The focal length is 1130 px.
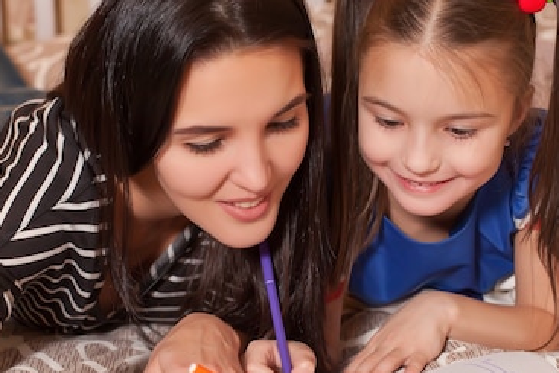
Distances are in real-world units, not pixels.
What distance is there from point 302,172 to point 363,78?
5.0 inches

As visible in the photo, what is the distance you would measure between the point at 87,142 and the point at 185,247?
22 cm

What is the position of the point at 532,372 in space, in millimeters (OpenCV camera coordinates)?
(247, 181, 1101)

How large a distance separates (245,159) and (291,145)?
65 mm

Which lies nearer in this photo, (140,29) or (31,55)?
(140,29)

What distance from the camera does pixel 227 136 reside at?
1.03 m

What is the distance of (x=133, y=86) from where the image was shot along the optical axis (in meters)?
1.03

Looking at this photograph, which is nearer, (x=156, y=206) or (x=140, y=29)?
(x=140, y=29)

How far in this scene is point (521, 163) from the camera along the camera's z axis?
135 cm

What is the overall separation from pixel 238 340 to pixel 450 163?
0.96 ft

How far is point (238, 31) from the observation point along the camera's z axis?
1019mm

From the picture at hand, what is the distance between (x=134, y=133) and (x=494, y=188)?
20.0 inches

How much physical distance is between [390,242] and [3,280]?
1.58ft

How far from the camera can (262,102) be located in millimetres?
1026

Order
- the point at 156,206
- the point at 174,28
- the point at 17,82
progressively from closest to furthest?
the point at 174,28, the point at 156,206, the point at 17,82

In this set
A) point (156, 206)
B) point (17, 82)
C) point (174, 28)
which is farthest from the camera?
point (17, 82)

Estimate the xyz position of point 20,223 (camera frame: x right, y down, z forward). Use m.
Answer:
(-0.25, 0.04, 1.11)

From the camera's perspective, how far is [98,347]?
1294mm

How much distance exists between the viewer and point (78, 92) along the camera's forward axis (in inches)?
43.3

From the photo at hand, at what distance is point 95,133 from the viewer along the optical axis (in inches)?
43.0

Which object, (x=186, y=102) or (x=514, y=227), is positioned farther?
(x=514, y=227)

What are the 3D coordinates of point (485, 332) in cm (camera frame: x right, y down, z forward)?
(23, 16, 124)

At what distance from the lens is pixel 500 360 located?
3.72ft
